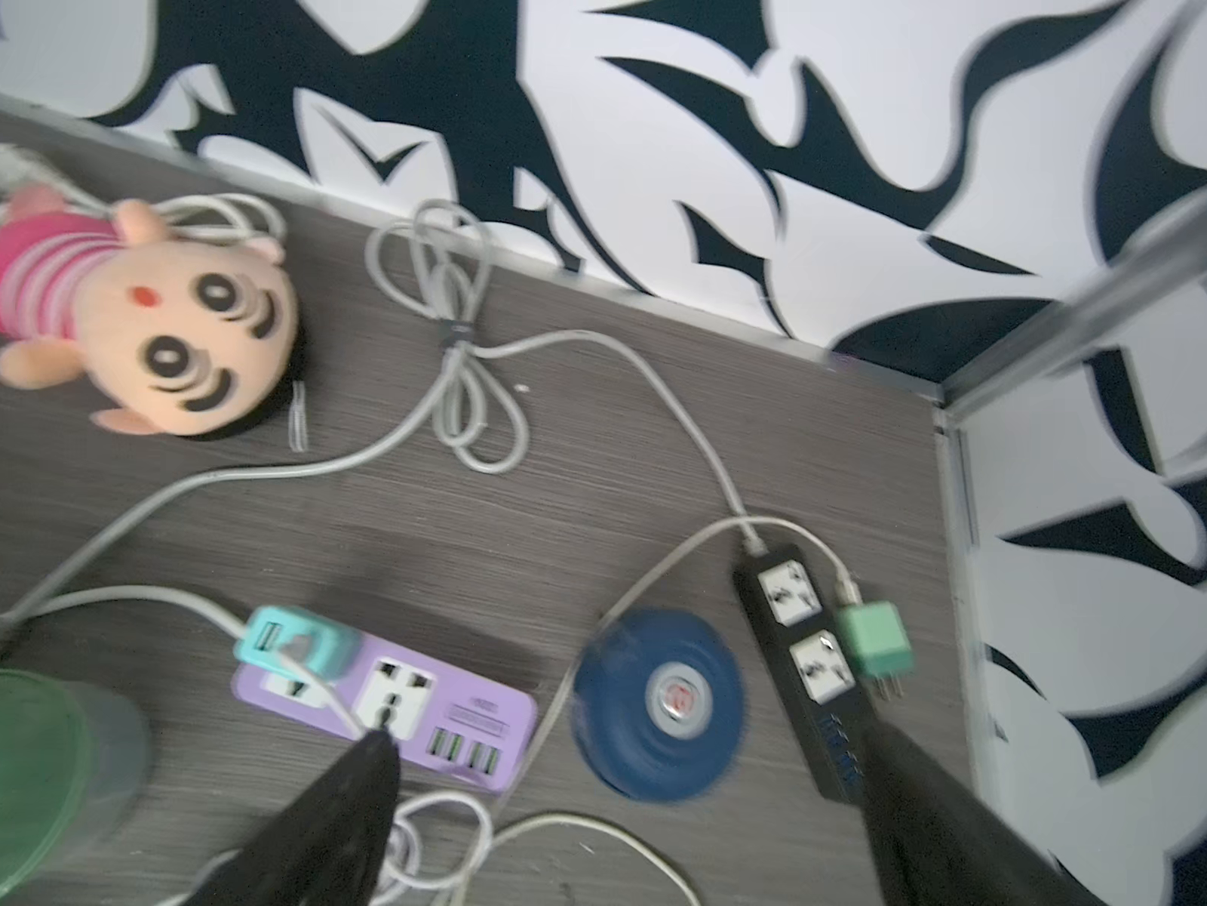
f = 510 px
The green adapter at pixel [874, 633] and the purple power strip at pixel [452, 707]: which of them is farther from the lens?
The green adapter is the more distant one.
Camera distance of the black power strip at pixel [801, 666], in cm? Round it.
The depth is 34 cm.
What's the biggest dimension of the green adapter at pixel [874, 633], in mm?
It's about 71 mm long.
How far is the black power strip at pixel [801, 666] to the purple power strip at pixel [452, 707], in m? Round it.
They're about 0.22 m apart.
